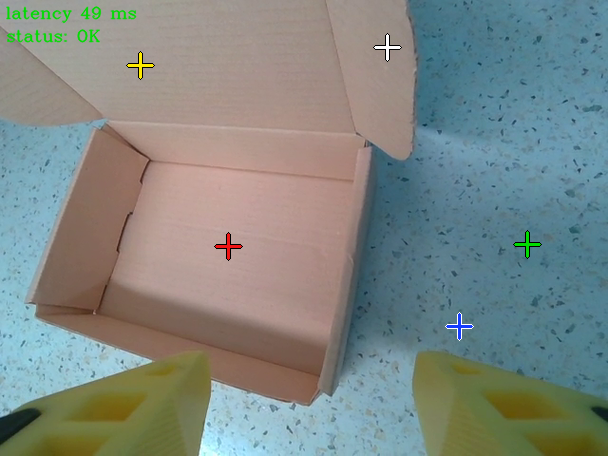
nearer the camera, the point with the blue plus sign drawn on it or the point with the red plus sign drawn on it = point with the blue plus sign drawn on it
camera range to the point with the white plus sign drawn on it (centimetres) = 8.7
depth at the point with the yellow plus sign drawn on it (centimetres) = 15.0
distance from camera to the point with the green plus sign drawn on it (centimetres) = 16.7
